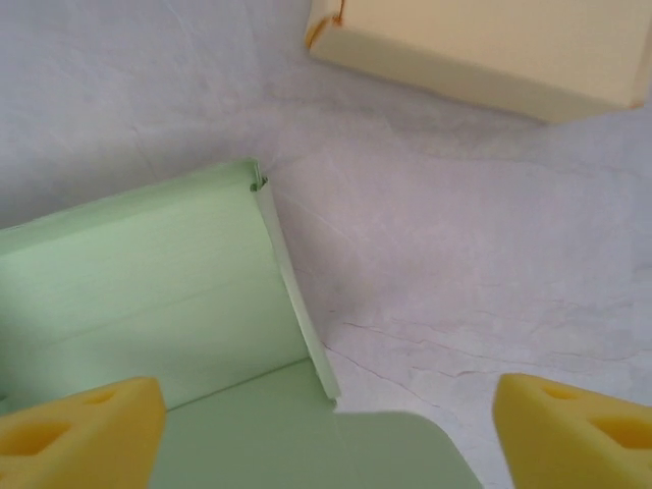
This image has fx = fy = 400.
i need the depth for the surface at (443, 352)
Somewhere near 9.2 inches.
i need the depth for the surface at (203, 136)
Somewhere near 7.2 inches.
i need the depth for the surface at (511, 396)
Somewhere near 3.3 inches.
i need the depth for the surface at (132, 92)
Somewhere near 6.8 inches.
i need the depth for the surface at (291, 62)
Somewhere near 7.3 inches.
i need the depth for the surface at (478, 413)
Somewhere near 9.7 inches.
